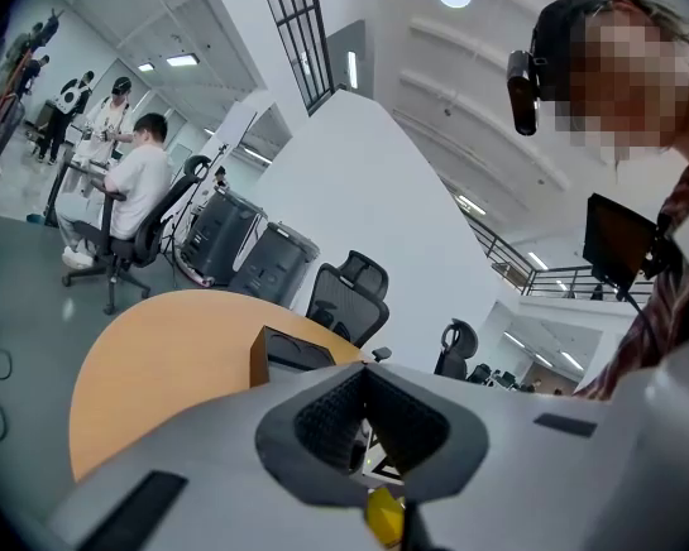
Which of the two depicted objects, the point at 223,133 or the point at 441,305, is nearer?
the point at 223,133

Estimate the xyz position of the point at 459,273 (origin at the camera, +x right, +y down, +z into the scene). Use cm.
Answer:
(152.9, -1.6, 227.5)

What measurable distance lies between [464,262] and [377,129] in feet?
7.897

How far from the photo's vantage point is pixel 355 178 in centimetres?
250.3

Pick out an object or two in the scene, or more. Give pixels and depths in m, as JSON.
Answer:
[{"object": "chair", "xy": [350, 297], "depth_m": 1.020}]

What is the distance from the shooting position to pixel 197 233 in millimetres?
1965

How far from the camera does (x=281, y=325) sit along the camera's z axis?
0.728m

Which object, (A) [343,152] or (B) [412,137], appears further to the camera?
(B) [412,137]

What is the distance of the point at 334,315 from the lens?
111.7 centimetres

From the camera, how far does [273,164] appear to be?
2.748 m

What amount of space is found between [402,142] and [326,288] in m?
2.637

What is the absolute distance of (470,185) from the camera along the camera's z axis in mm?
5179

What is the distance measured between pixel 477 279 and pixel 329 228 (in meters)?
2.155

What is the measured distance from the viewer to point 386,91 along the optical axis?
3745 mm

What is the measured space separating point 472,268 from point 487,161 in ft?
14.391

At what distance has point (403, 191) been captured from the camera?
94.36 inches

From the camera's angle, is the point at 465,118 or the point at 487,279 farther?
the point at 465,118

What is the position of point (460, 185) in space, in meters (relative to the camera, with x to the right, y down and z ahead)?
(3.963, -3.122, 5.449)
